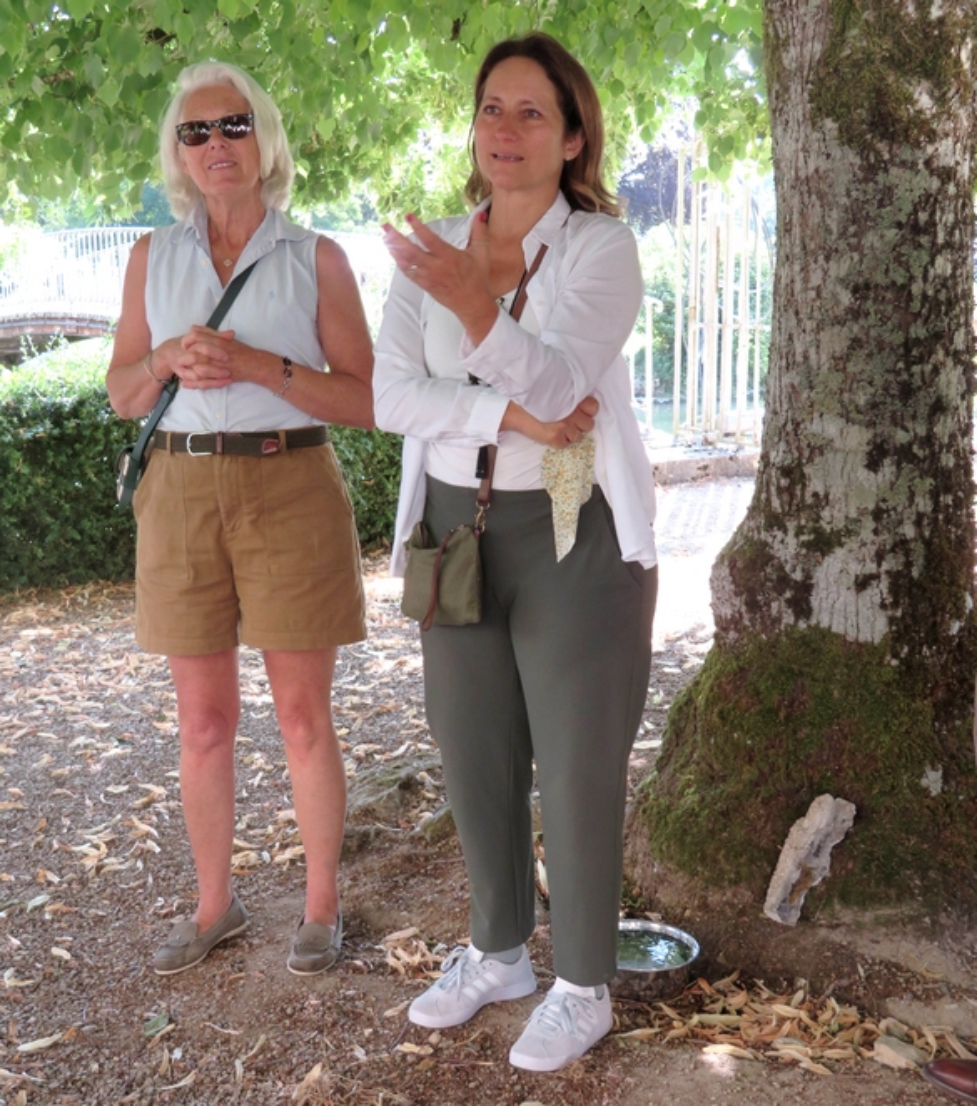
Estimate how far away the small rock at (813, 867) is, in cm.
296.5
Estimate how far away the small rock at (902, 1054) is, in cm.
264.1
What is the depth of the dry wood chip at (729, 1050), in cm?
268.9
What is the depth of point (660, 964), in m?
2.98
